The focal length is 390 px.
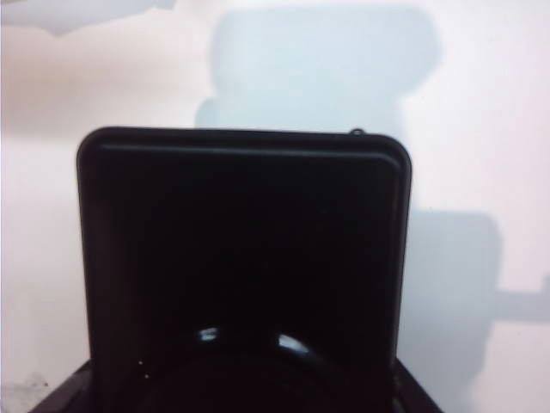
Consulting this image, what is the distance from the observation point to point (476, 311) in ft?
0.503

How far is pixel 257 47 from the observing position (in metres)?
0.151

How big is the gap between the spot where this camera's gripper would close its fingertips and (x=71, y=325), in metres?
0.115

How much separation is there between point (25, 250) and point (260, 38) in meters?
0.136

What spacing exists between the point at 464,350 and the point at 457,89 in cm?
10.1

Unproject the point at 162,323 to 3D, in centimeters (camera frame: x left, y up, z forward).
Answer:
(2.5, -2.5, 8.4)

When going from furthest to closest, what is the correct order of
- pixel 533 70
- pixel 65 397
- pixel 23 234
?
1. pixel 23 234
2. pixel 533 70
3. pixel 65 397

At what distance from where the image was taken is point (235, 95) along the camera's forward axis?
0.506 ft

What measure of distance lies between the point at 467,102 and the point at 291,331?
11.3 centimetres

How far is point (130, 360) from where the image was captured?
0.085 m

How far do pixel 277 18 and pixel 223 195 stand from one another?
0.099 metres

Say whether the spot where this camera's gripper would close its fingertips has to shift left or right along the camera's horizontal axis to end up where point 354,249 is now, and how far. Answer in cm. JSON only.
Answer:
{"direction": "right", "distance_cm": 2.4}

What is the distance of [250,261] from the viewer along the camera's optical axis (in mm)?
81

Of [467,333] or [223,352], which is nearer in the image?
[223,352]

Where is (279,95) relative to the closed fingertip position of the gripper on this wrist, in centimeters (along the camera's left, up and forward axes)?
(-0.9, 8.0, 5.7)

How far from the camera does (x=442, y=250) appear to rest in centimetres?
15.2

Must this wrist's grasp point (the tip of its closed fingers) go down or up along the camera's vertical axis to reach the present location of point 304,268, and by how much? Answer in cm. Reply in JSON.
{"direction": "up", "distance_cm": 2.4}

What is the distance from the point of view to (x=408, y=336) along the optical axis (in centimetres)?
15.8

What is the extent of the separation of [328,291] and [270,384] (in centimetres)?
2.2

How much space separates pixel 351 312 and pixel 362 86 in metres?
0.096

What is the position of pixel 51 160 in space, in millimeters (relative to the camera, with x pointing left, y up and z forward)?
(97, 19, 166)

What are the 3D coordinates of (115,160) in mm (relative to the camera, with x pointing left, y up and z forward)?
(34, 9, 80)

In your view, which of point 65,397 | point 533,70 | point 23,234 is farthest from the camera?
point 23,234

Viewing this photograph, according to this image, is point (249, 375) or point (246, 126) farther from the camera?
point (246, 126)

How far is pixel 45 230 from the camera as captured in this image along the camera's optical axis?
0.170 metres

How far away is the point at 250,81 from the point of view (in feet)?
0.502

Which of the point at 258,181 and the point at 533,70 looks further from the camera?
the point at 533,70
